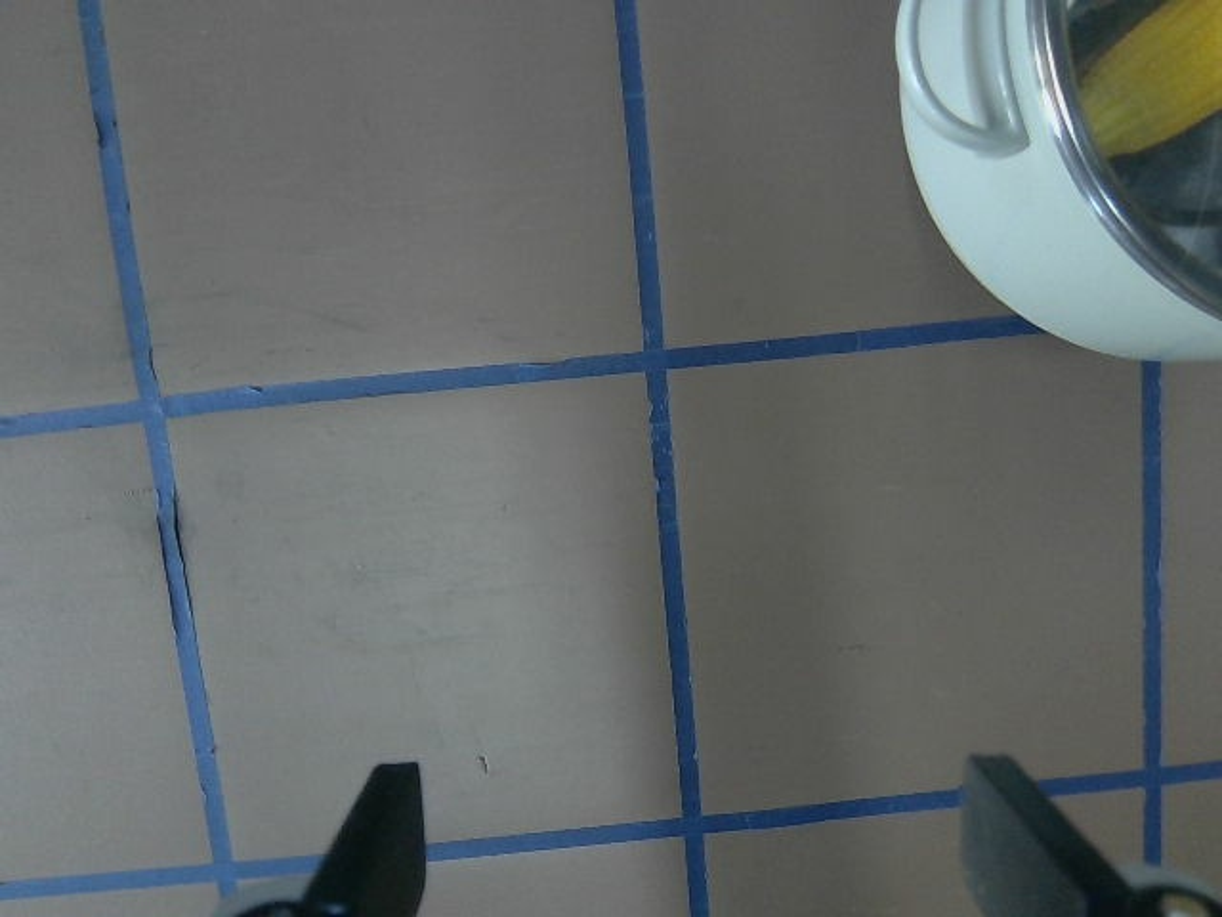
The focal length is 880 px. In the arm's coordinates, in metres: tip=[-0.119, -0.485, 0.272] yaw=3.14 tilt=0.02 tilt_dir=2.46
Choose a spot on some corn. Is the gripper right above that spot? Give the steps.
Corn: at (1156, 85)
Spot straight below the gripper: (633, 513)
Offset right in the picture ≈ 0.196 m
Offset up in the picture ≈ 0.177 m
Picture right, in the arm's axes = (cos(yaw), sin(yaw)) = (cos(3.14), sin(3.14)) = (-1.000, 0.002)
Picture up, in the arm's axes = (-sin(yaw), cos(yaw)) = (-0.002, -1.000)
Move = offset right × picture right + offset up × picture up = 0.196 × (-1.000, 0.002) + 0.177 × (-0.002, -1.000) = (-0.196, -0.177) m
Goal = tip + move = (-0.119, -0.485) + (-0.196, -0.177) = (-0.315, -0.662) m
Distance to move = √((-0.196)² + (-0.177)²) = 0.264 m
Lined up (within 0.02 m)? 0.264 ≥ 0.02, so no
